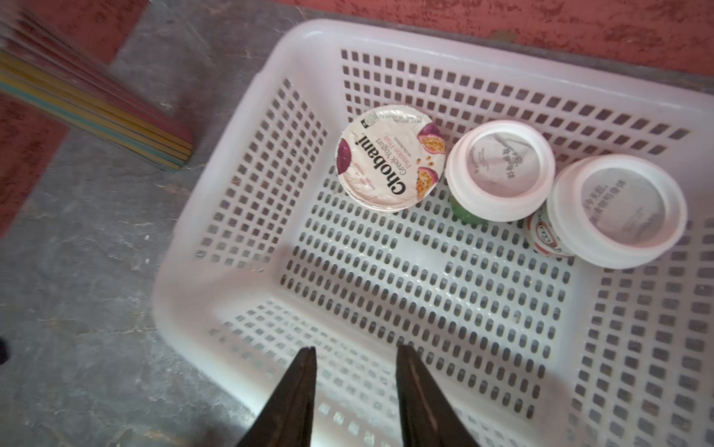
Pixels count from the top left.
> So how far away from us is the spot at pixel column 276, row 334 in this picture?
The spot at pixel column 276, row 334 sits about 20.9 centimeters away.
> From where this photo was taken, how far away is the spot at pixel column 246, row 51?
Depth: 37.0 centimeters.
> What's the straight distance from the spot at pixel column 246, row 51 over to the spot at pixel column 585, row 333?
approx 49.9 centimeters
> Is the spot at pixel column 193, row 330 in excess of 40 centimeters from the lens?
Nope.
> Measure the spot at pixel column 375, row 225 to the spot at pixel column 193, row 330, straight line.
That's roughly 17.7 centimeters.
